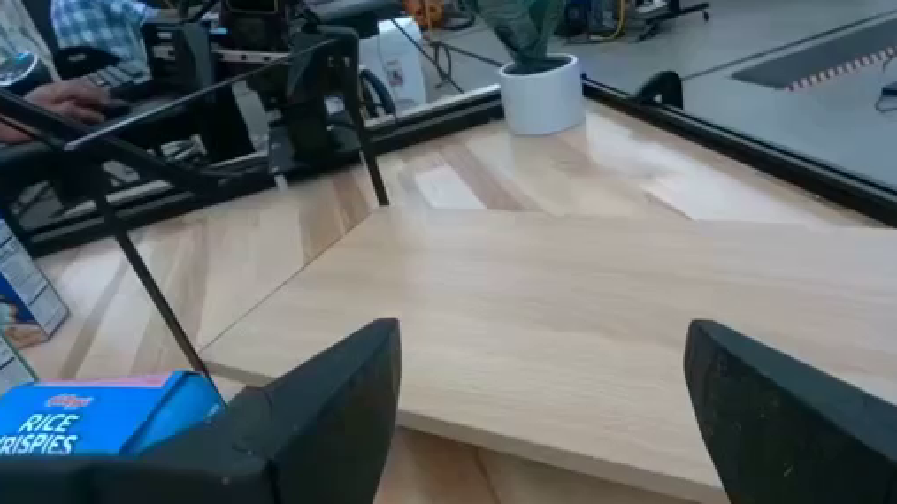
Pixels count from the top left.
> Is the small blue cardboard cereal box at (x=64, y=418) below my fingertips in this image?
Yes.
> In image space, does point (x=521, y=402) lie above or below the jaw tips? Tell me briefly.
In the camera image, point (x=521, y=402) is below the jaw tips.
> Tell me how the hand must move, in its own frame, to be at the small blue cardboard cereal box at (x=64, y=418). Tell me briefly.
Roughly 14.9cm left, 6.1cm down and 5.6cm forward.
